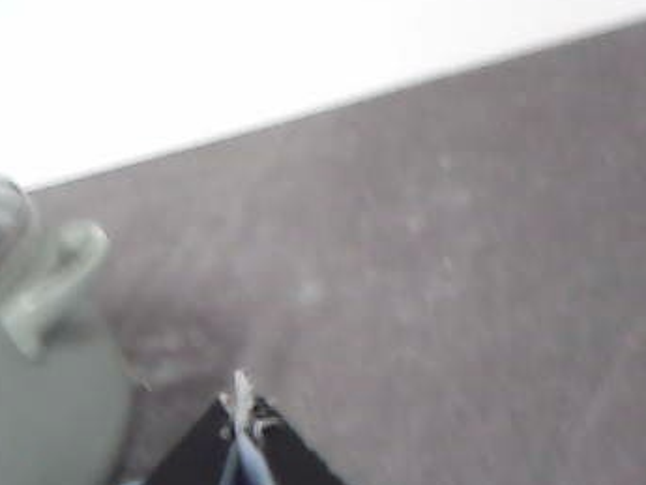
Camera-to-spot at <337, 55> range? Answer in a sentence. The camera is separated from the spot at <337, 55> by 77.7cm.
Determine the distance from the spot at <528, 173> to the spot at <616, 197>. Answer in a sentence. The spot at <528, 173> and the spot at <616, 197> are 7.1cm apart.
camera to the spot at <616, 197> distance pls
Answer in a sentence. The distance from the camera to the spot at <616, 197> is 49.9cm.
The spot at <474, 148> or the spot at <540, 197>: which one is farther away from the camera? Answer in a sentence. From the camera's viewpoint, the farther of the spot at <474, 148> and the spot at <540, 197> is the spot at <474, 148>.
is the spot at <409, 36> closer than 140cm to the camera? Yes
